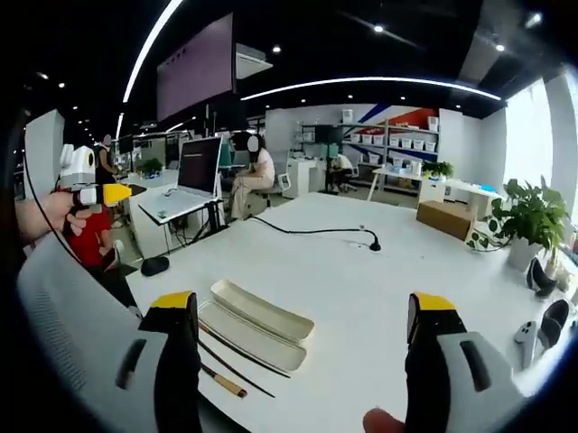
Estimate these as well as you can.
point (306, 209) distance to camera	0.97 m
distance camera to point (335, 184)	4.52 m
point (338, 238) z distance from camera	0.66 m
estimated depth of point (336, 130)	3.93 m
